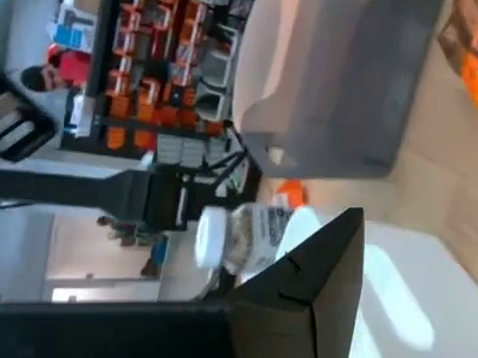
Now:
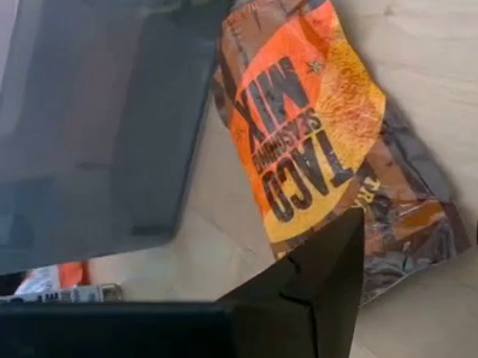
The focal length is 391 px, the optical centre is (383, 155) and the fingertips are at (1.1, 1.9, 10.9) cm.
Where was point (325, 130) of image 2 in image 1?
out of view
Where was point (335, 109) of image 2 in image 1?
out of view
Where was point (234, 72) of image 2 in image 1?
[470, 26]
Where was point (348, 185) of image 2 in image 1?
out of view
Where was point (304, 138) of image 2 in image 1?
out of view
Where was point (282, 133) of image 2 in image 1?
out of view
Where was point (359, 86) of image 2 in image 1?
out of view
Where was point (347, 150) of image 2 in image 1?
out of view
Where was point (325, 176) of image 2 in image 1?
out of view
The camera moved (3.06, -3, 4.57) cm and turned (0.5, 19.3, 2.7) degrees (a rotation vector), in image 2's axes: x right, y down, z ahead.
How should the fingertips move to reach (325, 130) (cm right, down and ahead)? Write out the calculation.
In image 1: out of view, so can't triangulate
Depth by eye ≈ 12.4 cm
Right of the camera = (x − centre x) × depth ÷ focal length = (325 − 383) × 12.4 ÷ 391 = -1.8 cm
Down from the camera = (y − centre y) × depth ÷ focal length = (130 − 155) × 12.4 ÷ 391 = -0.8 cm
Offset = (right, down, depth) − fingertips = (-1.8, -0.8, 12.4) − (1.1, 1.9, 10.9) = (-2.9, -2.7, 1.5) cm
Between the fingers? no
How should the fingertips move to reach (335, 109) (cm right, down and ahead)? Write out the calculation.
In image 1: out of view, so can't triangulate
Depth by eye ≈ 12.6 cm
Right of the camera = (x − centre x) × depth ÷ focal length = (335 − 383) × 12.6 ÷ 391 = -1.5 cm
Down from the camera = (y − centre y) × depth ÷ focal length = (109 − 155) × 12.6 ÷ 391 = -1.5 cm
Offset = (right, down, depth) − fingertips = (-1.5, -1.5, 12.6) − (1.1, 1.9, 10.9) = (-2.6, -3.4, 1.7) cm
Between the fingers? no
